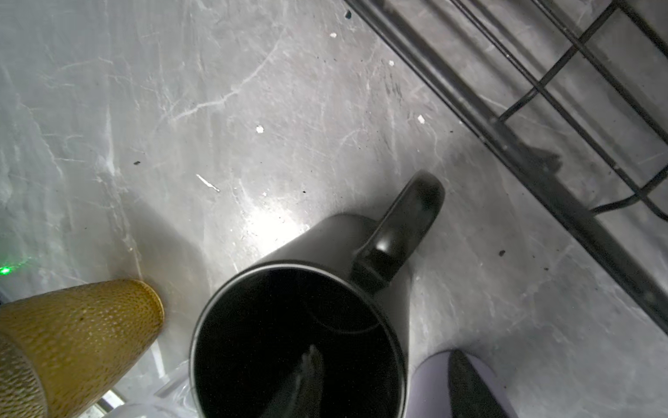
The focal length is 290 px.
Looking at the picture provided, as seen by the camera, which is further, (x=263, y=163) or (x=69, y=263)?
(x=69, y=263)

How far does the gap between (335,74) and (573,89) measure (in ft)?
0.456

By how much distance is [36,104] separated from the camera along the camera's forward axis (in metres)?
0.242

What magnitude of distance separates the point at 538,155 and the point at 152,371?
1.014 ft

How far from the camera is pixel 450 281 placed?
7.10 inches

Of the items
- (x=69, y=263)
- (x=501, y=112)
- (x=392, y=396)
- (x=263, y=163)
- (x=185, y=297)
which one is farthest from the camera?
(x=69, y=263)

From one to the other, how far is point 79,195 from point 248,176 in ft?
0.432

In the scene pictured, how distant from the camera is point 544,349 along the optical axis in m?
0.171

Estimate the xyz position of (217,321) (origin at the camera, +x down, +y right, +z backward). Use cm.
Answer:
(4.0, -4.3, -12.3)

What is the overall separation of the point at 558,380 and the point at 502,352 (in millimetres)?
39

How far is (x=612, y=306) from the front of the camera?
0.156 m

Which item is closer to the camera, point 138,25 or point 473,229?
point 473,229

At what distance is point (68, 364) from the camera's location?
17.6cm

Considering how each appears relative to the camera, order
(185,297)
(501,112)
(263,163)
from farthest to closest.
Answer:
(185,297)
(263,163)
(501,112)

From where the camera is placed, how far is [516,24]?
0.146m

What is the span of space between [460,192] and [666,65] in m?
0.126

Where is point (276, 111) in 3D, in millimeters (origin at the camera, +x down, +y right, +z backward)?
(-60, -35, -195)

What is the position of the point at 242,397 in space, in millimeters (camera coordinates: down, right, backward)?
(74, -37, -133)

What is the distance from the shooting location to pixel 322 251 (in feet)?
0.367

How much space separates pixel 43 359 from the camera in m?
0.169

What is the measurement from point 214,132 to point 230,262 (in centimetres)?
8.4

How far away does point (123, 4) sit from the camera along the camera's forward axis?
0.698 ft
